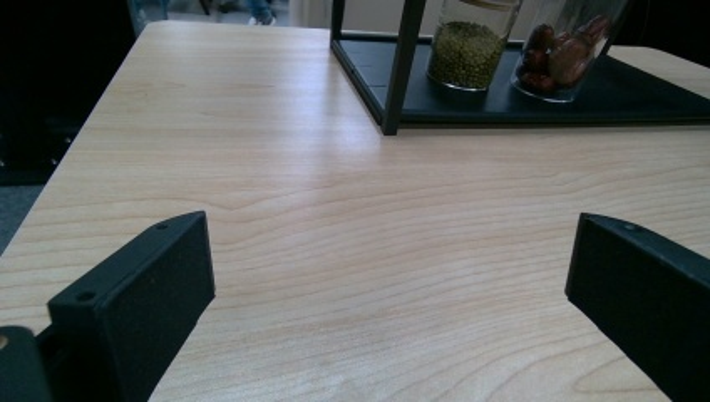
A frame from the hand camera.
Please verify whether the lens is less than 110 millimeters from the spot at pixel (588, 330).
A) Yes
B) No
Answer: B
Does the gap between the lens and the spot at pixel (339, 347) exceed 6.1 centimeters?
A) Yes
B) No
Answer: A
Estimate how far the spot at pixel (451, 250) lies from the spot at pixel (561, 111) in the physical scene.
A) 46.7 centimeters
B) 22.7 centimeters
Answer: B
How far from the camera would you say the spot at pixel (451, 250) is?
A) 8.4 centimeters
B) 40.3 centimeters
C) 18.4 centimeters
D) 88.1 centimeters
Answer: C
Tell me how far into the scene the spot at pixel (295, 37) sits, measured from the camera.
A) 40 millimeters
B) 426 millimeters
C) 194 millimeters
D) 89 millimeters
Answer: B
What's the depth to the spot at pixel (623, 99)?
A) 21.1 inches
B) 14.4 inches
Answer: B
